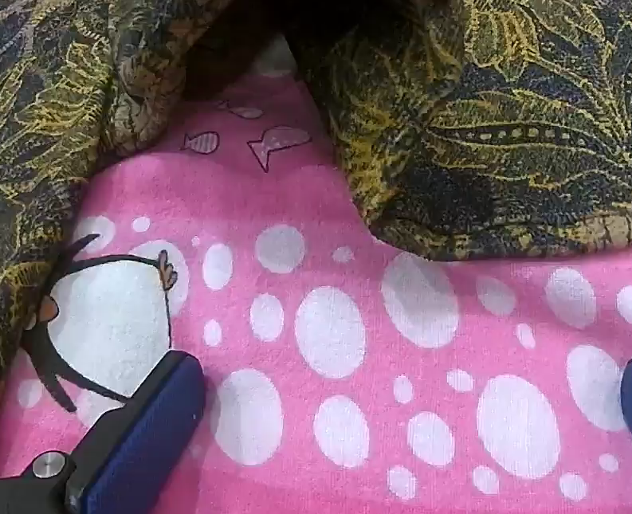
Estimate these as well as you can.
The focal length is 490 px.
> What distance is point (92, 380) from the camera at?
104 millimetres.
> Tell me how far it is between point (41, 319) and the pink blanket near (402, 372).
89 millimetres.
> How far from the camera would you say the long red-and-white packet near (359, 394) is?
I can't see the long red-and-white packet here.
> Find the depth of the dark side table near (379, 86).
I don't see the dark side table anywhere in the frame.
